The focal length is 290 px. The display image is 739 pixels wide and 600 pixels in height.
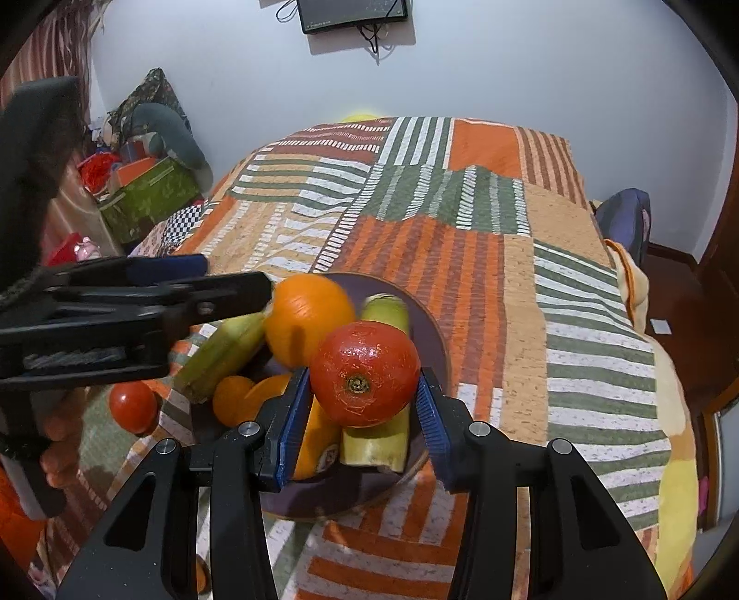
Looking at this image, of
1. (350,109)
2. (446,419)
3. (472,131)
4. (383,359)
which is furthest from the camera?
(350,109)

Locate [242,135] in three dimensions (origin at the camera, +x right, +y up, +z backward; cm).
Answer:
(-57.6, 82.8, -111.9)

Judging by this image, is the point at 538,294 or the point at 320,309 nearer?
the point at 320,309

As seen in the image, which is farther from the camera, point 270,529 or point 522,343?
point 522,343

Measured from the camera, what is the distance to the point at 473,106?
84.7 centimetres

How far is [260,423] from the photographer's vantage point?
0.08 meters

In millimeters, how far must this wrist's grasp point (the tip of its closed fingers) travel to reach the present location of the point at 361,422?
27

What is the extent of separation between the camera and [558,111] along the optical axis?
2.397 ft

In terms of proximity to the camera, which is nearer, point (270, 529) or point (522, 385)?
point (270, 529)

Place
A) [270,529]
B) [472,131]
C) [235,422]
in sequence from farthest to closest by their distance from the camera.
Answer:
[472,131]
[235,422]
[270,529]

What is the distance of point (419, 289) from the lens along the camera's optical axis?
244 mm

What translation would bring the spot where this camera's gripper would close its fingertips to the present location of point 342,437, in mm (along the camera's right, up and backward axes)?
(-11, -32, -8)

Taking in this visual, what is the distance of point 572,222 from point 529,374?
25.1cm

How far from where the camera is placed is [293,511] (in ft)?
0.43

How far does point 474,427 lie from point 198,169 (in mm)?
1676

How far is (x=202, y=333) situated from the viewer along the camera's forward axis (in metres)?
0.24

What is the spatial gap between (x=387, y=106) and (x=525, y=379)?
114.2 cm

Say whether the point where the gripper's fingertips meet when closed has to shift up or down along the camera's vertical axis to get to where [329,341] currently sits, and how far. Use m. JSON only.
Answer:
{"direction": "up", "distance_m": 0.023}

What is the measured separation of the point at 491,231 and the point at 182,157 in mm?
1498

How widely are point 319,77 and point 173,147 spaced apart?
0.81 metres

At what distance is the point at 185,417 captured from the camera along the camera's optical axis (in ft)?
0.62

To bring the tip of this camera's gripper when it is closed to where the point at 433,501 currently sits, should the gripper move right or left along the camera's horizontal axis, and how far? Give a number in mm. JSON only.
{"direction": "right", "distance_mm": 39}

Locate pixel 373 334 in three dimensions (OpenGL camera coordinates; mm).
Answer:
(5, -11, -107)

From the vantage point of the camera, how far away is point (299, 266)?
0.930ft

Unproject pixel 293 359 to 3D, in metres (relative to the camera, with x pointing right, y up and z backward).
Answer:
(-0.040, -0.032, -0.167)

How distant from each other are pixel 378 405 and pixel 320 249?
0.22 meters

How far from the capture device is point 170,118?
3.081ft
